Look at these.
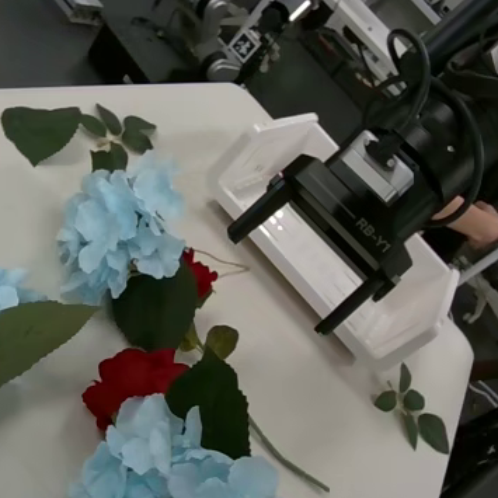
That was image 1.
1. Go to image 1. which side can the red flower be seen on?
left
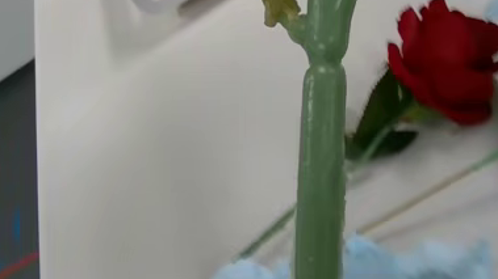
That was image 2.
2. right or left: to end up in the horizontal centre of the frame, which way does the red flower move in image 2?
left
